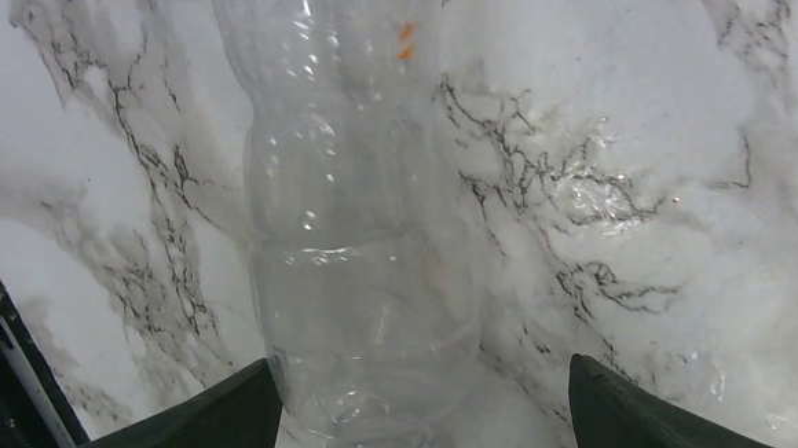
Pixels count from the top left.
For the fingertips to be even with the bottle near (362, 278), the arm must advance 4.0 centimetres.
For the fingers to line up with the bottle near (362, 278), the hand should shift 2.1 centimetres left.
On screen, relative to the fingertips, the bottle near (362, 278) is higher.
